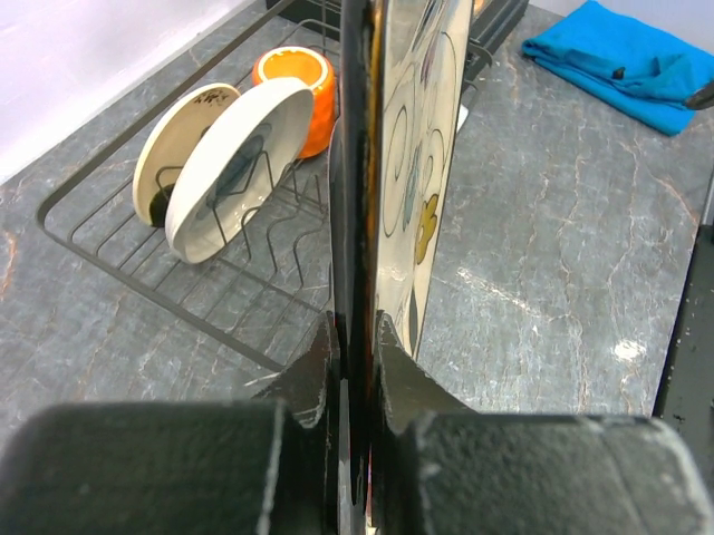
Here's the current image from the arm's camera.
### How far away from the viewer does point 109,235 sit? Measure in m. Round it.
0.46

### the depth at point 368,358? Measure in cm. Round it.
10

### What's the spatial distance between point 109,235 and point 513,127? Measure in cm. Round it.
51

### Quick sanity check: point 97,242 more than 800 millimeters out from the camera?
no

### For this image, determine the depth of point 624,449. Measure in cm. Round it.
3

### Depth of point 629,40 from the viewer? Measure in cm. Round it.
64

